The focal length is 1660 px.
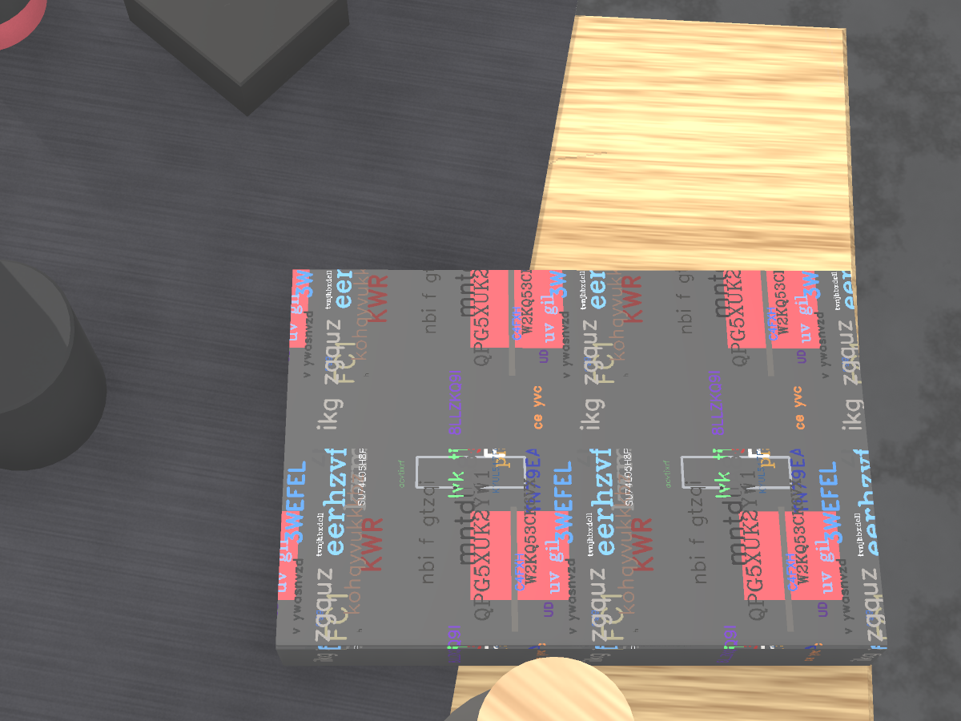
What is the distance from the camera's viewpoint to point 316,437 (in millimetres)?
550

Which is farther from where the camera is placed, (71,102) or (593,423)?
(71,102)

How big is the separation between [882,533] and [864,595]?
821 mm

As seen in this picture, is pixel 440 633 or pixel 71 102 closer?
pixel 440 633

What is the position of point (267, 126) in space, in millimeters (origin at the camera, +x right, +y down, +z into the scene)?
(-80, -88, 625)

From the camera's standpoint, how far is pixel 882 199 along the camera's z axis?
1.442 m

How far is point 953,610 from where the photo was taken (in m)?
1.301

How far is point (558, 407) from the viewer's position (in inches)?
21.86

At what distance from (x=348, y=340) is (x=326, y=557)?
3.00 inches

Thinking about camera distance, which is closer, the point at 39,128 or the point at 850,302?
the point at 850,302

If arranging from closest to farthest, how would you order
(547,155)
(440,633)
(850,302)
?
(440,633)
(850,302)
(547,155)

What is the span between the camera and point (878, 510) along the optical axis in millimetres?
1332

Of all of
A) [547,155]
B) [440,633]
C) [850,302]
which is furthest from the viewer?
[547,155]

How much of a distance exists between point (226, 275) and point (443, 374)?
0.316 ft

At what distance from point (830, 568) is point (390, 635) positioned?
143mm

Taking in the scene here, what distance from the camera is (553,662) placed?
1.032 feet

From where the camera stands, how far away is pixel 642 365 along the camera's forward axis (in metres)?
0.562

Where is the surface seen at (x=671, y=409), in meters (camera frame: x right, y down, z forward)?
(0.064, 0.016, 0.555)

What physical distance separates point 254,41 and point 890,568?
85.8 cm

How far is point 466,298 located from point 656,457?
0.085m

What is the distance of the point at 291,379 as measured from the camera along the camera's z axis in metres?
0.558

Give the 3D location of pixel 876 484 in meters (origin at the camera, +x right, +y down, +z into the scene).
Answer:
(0.320, 0.100, 1.341)

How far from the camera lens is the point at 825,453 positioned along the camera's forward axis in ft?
1.804
